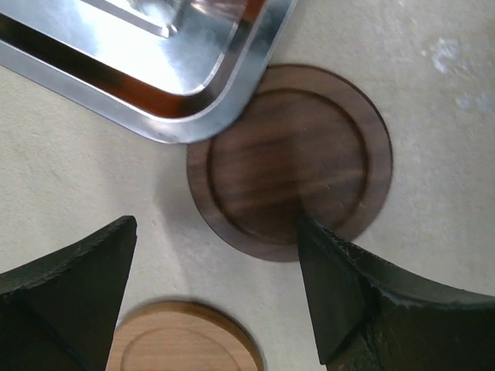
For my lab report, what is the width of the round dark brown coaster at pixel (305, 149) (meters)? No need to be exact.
0.09
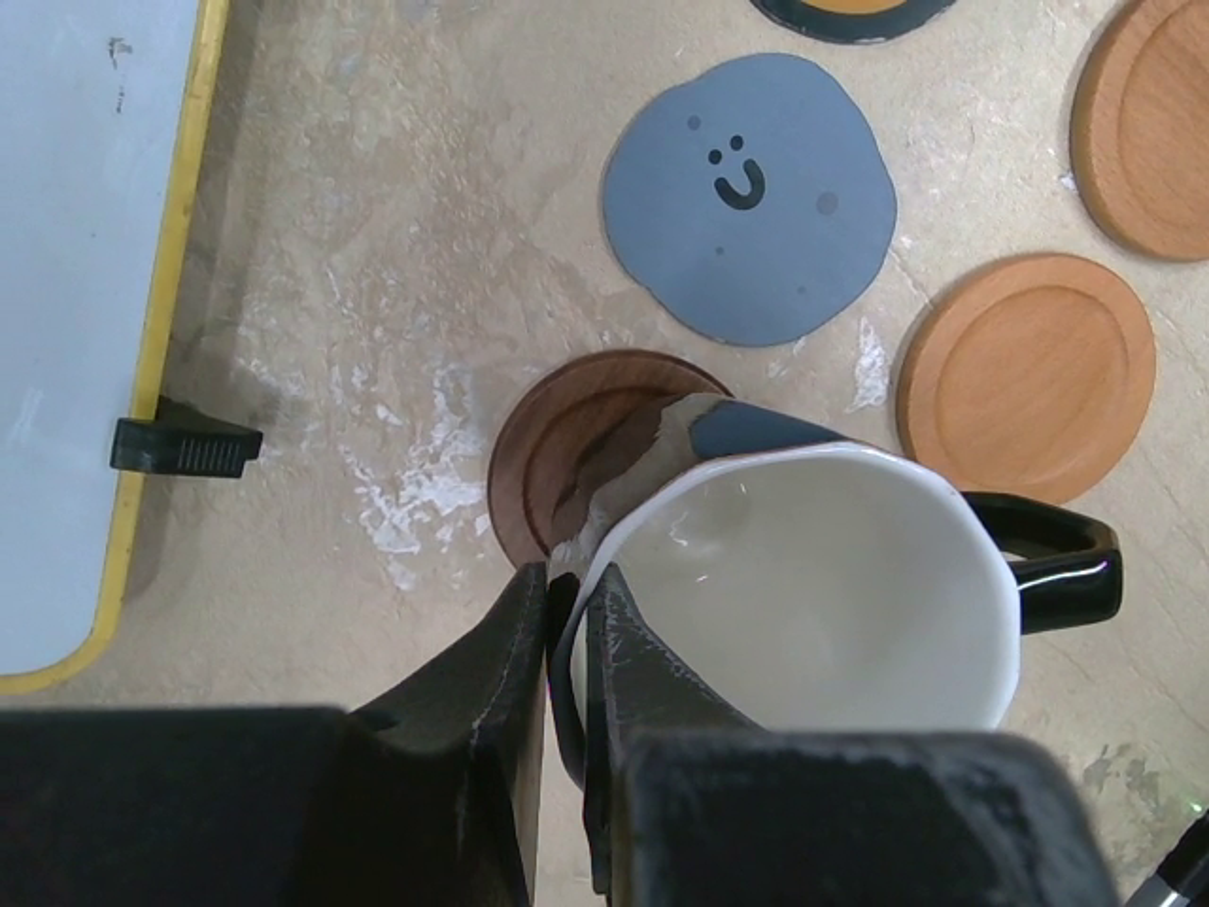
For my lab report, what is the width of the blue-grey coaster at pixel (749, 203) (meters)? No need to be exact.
0.08
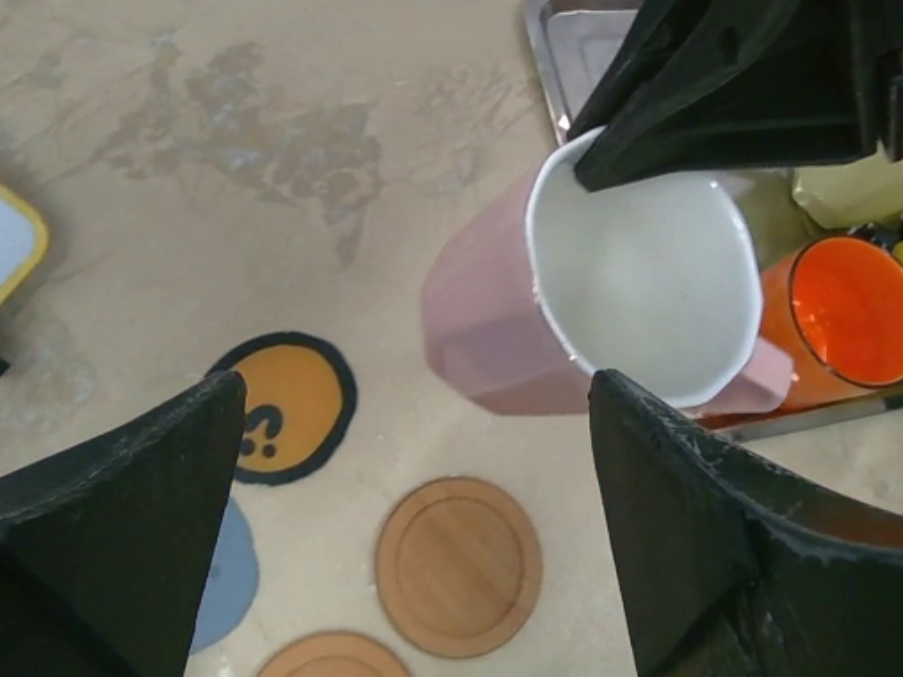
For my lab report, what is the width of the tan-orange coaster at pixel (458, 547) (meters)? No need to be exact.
0.09
